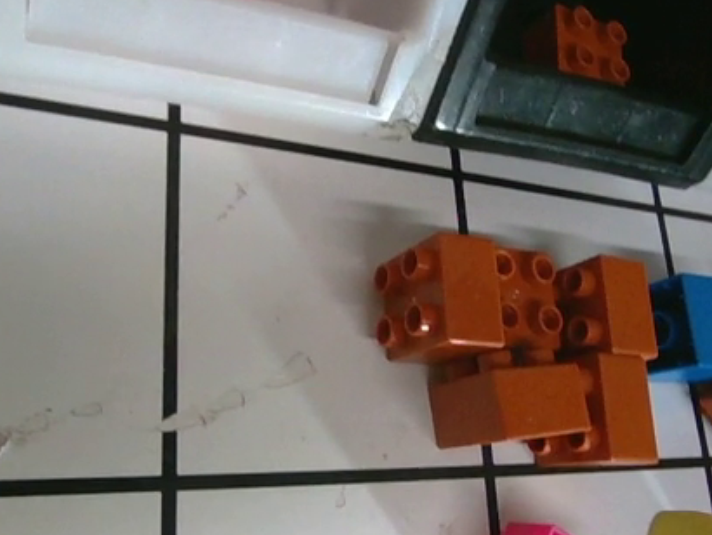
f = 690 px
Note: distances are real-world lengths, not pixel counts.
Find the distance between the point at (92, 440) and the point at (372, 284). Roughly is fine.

0.09 m

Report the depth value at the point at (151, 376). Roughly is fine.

0.17 m

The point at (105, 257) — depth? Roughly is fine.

0.18 m

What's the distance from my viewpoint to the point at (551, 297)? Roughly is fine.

0.22 m

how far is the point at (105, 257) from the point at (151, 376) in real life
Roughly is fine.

0.03 m

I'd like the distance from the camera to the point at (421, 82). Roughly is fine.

0.19 m

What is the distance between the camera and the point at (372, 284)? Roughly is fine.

0.21 m

